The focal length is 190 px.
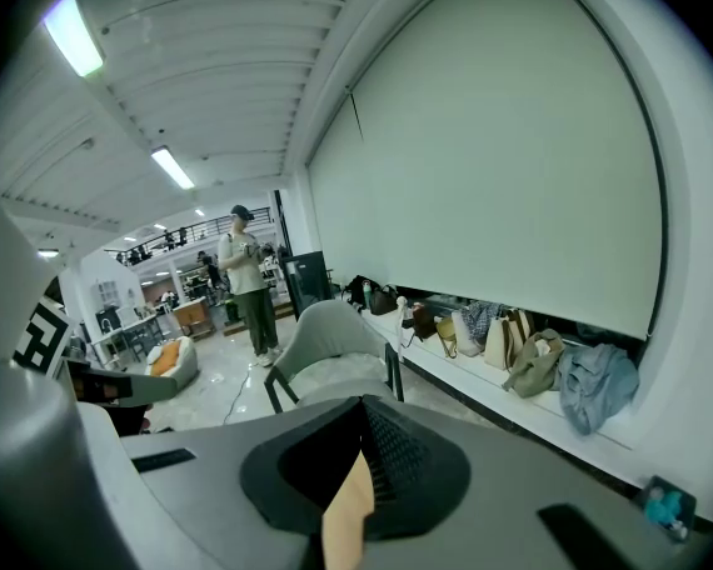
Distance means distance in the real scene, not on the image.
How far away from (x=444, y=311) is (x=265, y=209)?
5695mm

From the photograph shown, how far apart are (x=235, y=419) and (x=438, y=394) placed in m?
1.506

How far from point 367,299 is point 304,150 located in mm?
2462

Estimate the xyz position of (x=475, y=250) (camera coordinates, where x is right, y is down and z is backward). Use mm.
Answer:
(629, -192, -890)

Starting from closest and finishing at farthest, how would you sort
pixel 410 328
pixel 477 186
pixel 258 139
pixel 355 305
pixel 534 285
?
pixel 534 285
pixel 477 186
pixel 410 328
pixel 355 305
pixel 258 139

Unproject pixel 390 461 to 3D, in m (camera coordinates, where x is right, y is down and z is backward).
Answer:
(0.016, 0.086, -0.068)

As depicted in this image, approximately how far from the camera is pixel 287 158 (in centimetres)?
292.2

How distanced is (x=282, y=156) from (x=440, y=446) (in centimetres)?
390.8

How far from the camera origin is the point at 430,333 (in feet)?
3.699

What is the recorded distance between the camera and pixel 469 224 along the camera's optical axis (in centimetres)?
88.2

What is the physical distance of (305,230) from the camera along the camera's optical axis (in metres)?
3.146

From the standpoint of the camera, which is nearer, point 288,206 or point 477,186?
point 477,186

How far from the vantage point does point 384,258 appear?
1.668 metres

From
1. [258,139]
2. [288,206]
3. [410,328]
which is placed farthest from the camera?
[288,206]

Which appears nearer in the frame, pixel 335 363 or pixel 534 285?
pixel 534 285

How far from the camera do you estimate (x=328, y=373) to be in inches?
61.64

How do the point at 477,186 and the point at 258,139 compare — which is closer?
the point at 477,186

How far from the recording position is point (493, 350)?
71.3 centimetres

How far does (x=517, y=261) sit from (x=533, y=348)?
39.4 centimetres

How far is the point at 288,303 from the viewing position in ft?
11.150

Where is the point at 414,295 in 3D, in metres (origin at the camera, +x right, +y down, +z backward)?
(0.489, 0.086, -1.535)

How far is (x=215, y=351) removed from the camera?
2294 millimetres

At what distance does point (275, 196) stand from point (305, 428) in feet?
18.698
